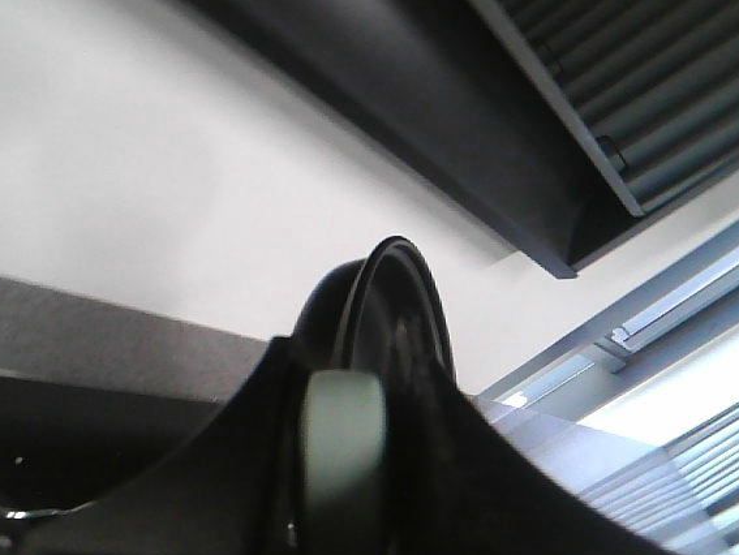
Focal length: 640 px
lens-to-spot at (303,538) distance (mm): 91
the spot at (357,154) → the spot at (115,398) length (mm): 306
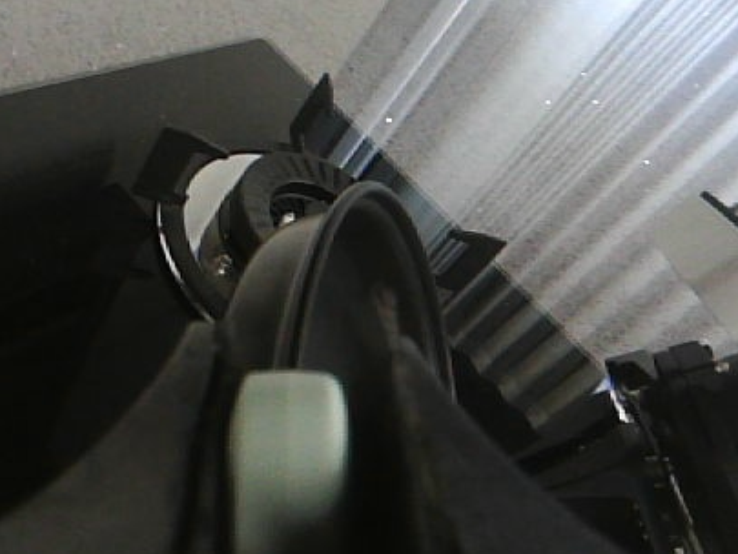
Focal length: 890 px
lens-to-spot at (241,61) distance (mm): 647
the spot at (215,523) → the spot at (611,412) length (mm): 275
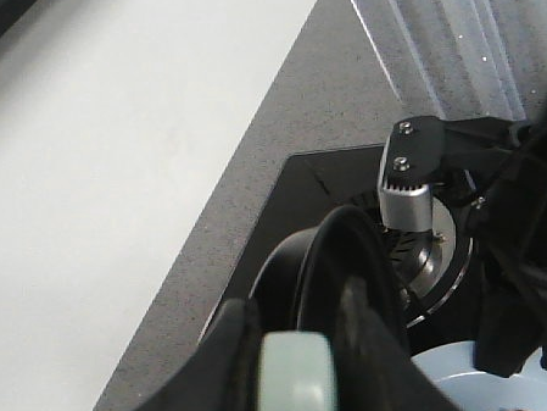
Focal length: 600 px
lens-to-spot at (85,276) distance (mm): 622
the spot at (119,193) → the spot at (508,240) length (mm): 470
